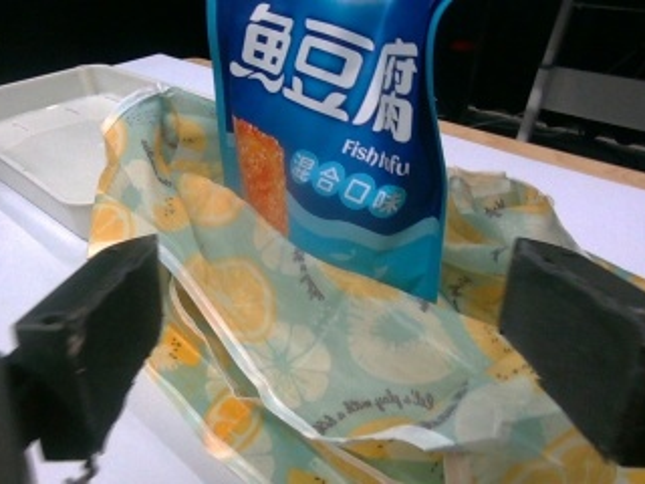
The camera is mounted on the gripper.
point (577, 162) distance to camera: 0.484 m
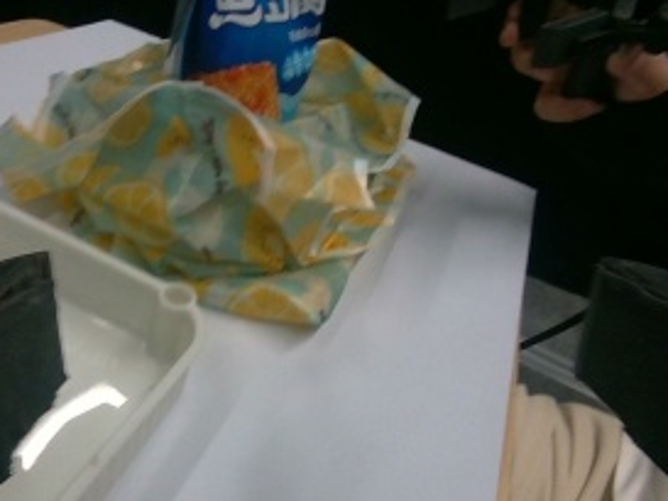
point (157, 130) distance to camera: 0.241 m
